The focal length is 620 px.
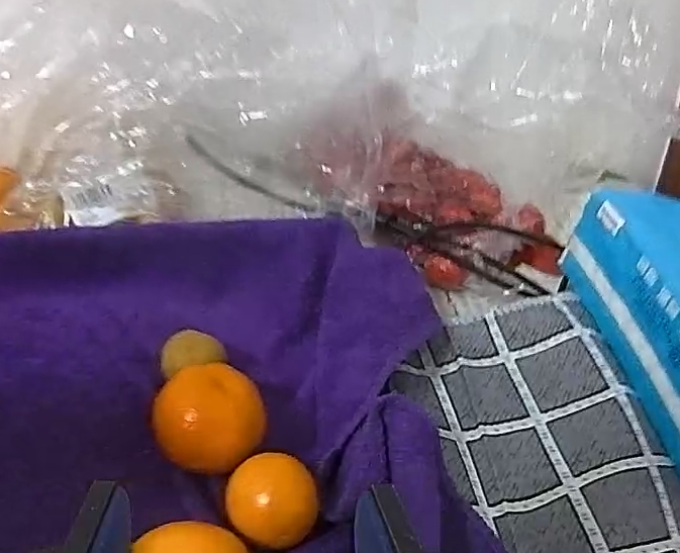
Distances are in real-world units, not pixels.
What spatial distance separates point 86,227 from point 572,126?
31.7 cm

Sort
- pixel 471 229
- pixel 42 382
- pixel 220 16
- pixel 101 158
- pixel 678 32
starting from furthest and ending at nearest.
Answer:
1. pixel 678 32
2. pixel 471 229
3. pixel 101 158
4. pixel 220 16
5. pixel 42 382

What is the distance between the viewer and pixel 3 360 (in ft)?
0.89

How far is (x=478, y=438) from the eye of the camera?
10.36 inches

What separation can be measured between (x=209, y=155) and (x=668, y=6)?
410 millimetres

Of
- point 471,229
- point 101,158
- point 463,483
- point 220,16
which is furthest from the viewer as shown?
point 471,229

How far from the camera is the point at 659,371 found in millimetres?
258

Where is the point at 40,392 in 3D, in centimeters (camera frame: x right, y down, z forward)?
(-13.6, 5.2, 25.8)

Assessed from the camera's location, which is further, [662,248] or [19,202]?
[19,202]

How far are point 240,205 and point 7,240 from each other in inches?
5.18

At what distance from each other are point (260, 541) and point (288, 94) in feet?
0.67

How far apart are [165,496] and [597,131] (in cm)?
36.5

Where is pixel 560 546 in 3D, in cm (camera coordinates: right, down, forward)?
(9.1, 10.3, 22.0)

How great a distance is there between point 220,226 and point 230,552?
0.18 metres

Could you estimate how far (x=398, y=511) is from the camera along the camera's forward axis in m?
0.10

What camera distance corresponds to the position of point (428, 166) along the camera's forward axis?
15.46 inches

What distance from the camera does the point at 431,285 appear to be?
34.5 centimetres

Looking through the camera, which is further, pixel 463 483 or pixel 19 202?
pixel 19 202

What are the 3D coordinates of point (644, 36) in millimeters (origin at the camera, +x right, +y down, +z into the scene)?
(204, -159, 355)

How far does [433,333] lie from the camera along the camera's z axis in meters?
0.28

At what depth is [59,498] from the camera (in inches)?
8.50

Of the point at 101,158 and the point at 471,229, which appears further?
the point at 471,229

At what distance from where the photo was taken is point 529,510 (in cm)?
23.6
